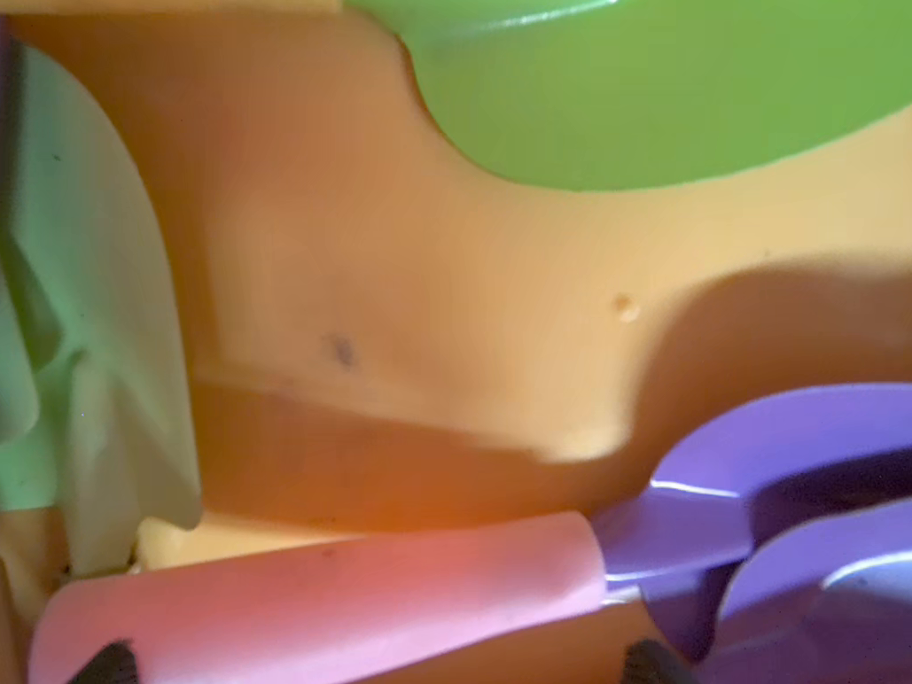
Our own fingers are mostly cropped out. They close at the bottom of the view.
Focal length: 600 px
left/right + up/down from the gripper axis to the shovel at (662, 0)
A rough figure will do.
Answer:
Go 5 cm right and 9 cm up.
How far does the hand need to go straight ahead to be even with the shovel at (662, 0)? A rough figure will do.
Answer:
Roughly 5 cm ahead of the tips.
